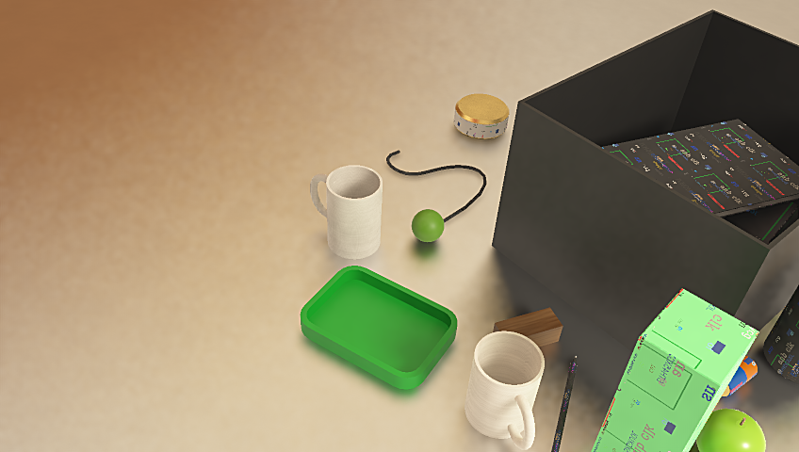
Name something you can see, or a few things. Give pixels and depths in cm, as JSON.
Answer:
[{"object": "can", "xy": [481, 116], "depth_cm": 111.1}, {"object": "block", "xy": [533, 326], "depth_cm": 81.0}]

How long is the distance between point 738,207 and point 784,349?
0.16m

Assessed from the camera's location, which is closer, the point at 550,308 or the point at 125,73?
the point at 550,308

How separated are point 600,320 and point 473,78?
56.8cm

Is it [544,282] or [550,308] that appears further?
[544,282]

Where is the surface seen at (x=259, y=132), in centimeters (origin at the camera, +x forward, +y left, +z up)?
(111.1, 21.5, 14.4)

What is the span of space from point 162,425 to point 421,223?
386mm

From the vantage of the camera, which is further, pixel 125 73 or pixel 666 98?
pixel 125 73

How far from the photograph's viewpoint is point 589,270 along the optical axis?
823mm

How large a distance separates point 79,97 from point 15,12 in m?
0.35

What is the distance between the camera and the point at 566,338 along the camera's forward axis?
0.83 meters

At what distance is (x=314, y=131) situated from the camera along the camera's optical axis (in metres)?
1.12

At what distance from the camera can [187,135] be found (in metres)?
1.10

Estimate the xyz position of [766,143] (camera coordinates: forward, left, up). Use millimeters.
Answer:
(915, -465, 104)

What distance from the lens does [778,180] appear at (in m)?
0.85

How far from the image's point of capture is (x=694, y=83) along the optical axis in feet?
3.49

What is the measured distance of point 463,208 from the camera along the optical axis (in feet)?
3.25

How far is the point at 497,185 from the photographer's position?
104.2 cm
